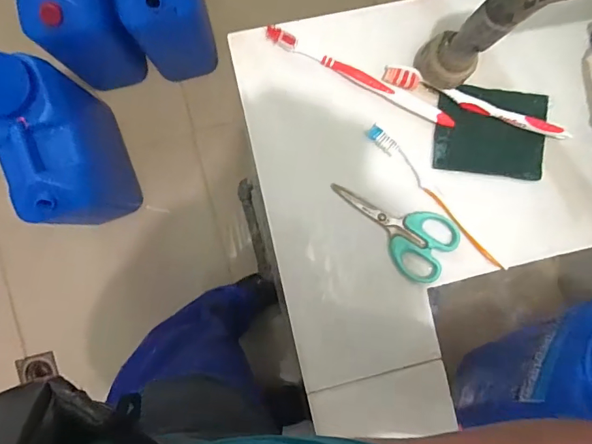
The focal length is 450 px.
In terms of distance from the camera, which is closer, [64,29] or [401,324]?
[401,324]

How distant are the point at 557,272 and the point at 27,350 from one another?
1305mm

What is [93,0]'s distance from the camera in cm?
92.6

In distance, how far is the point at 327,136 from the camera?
16.37 inches

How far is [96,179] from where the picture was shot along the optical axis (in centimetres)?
99.7

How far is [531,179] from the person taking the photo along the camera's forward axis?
423 millimetres

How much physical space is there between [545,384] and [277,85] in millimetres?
386

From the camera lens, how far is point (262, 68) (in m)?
0.41

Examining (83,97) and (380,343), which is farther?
(83,97)

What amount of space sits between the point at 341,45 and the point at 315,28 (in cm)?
2.8

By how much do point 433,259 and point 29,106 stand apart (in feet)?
2.71

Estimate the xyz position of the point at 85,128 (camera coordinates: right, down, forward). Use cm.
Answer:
(-45.8, -20.3, 98.3)

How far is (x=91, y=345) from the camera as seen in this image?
1240 millimetres

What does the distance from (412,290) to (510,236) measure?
105 millimetres

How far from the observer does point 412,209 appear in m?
0.41

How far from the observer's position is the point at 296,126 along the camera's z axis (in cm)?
41.4

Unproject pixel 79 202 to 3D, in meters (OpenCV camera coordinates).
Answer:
(-0.449, -0.041, 0.938)

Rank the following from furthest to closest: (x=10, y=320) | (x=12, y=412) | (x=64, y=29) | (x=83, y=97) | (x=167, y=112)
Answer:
(x=167, y=112), (x=10, y=320), (x=83, y=97), (x=64, y=29), (x=12, y=412)

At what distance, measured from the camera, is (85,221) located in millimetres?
1009

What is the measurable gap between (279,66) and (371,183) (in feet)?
0.44

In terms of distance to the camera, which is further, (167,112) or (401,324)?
(167,112)

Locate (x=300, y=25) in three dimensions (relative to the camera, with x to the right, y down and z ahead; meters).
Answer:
(0.004, -0.177, 0.408)

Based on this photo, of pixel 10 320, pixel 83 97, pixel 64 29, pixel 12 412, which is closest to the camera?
pixel 12 412
